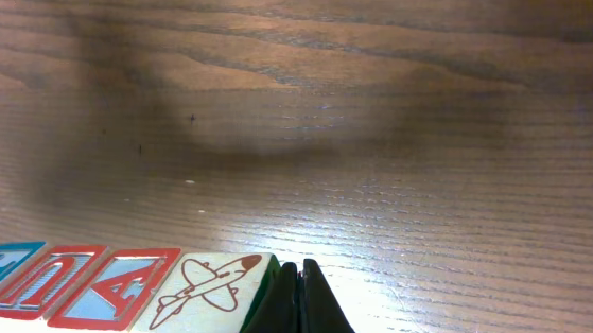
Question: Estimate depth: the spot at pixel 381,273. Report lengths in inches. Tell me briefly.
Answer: Seen from the camera, the spot at pixel 381,273 lies at a depth of 7 inches.

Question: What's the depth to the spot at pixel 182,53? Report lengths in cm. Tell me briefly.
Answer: The spot at pixel 182,53 is at a depth of 19 centimeters.

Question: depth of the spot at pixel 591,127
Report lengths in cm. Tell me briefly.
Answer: The spot at pixel 591,127 appears at a camera distance of 14 centimeters.

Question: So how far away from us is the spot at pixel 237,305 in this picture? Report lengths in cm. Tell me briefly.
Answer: From where the picture was taken, the spot at pixel 237,305 is about 9 centimeters away.

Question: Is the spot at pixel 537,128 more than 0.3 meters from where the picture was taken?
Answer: No

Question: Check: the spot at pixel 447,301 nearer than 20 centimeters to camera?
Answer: Yes

